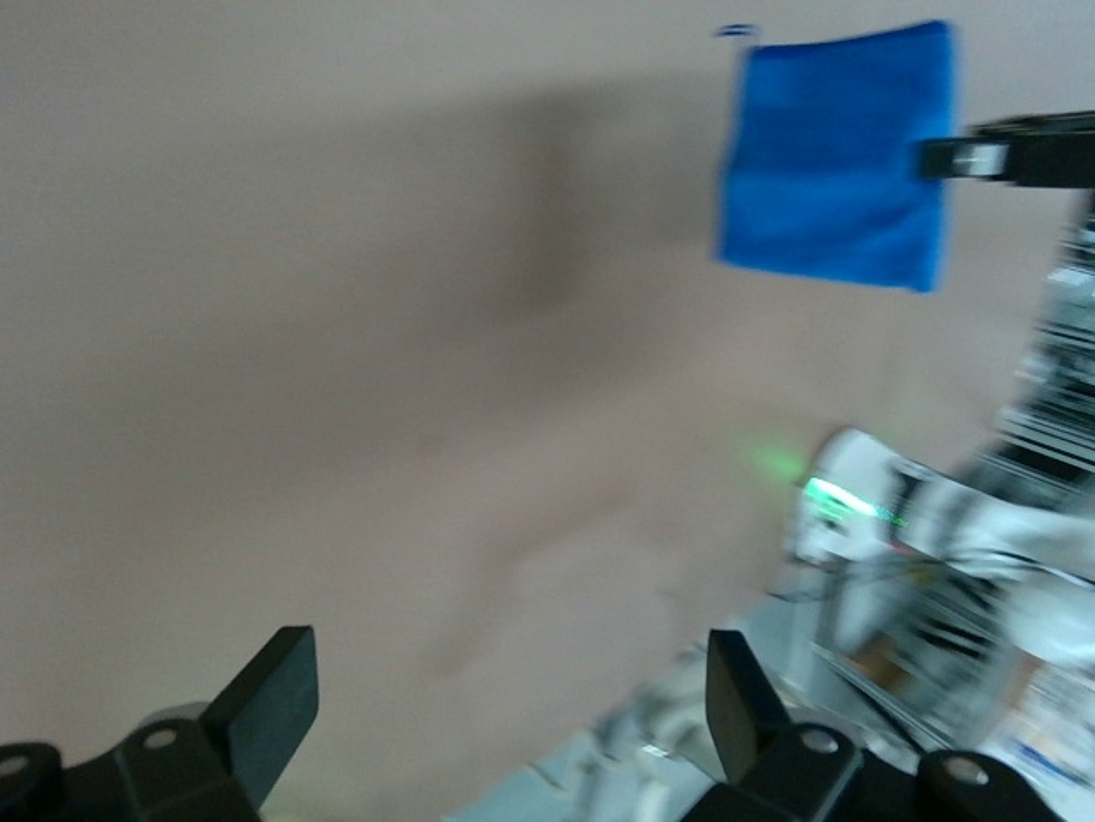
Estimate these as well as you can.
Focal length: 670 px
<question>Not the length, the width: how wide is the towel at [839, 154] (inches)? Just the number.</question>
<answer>4.9</answer>
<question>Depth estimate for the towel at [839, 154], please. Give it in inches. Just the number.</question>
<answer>16.9</answer>
